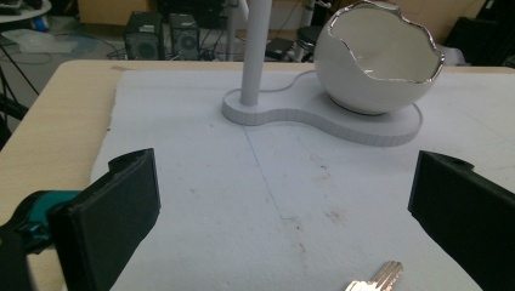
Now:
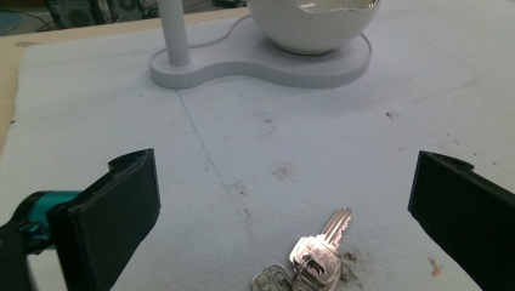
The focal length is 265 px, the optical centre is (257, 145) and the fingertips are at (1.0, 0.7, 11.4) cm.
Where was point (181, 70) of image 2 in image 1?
[250, 110]
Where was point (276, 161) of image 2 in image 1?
[329, 205]
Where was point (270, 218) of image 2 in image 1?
[323, 257]
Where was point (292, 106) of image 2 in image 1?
[345, 157]
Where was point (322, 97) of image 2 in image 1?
[373, 154]
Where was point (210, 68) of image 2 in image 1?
[275, 112]
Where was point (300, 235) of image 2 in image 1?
[352, 279]
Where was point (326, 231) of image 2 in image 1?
[376, 280]
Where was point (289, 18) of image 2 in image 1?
[350, 79]
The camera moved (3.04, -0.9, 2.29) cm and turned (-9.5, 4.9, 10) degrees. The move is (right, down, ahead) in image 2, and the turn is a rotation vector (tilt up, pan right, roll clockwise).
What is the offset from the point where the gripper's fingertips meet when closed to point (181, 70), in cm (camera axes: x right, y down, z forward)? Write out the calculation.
Match in image 1: (250, 110)
Lens distortion: small
Without the rotation = (250, 110) rotated by (9.5, -4.9, -10) degrees = (216, 68)
Disparity in x = 216 - 181 = 35 px
Pixels from centre = 216 - 257 = -41 px
Depth = (focal length * move right - pixels from centre * move ahead) / disparity = (265 * 3.04 - (-41) * 2.29) / 35 = (805.6 - (-93.89)) / 35 = 899.49 / 35 = 25.7 cm
Right of the camera = (x - centre x) * depth / focal length = (181 - 257) * 25.7 / 265 = -7.4 cm
Down from the camera = (y - centre y) * depth / focal length = (70 - 145) * 25.7 / 265 = -7.3 cm
From the fingertips = (right, down, depth) - fingertips = (-7.4, -7.3, 25.7) - (1.0, 0.7, 11.4) = (-8.4, -8.0, 14.3) cm
Between the fingers? no
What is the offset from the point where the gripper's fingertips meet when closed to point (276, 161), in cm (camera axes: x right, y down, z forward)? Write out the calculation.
Match in image 1: (329, 205)
Lens distortion: small
Without the rotation = (329, 205) rotated by (9.5, -4.9, -10) degrees = (309, 149)
Disparity in x = 309 - 276 = 33 px
Pixels from centre = 309 - 257 = 52 px
Depth = (focal length * move right - pixels from centre * move ahead) / disparity = (265 * 3.04 - 52 * 2.29) / 33 = (805.6 - 119.08) / 33 = 686.52 / 33 = 20.8 cm
Right of the camera = (x - centre x) * depth / focal length = (276 - 257) * 20.8 / 265 = 1.5 cm
Down from the camera = (y - centre y) * depth / focal length = (161 - 145) * 20.8 / 265 = 1.3 cm
From the fingertips = (right, down, depth) - fingertips = (1.5, 1.3, 20.8) - (1.0, 0.7, 11.4) = (0.5, 0.6, 9.4) cm
Between the fingers? no
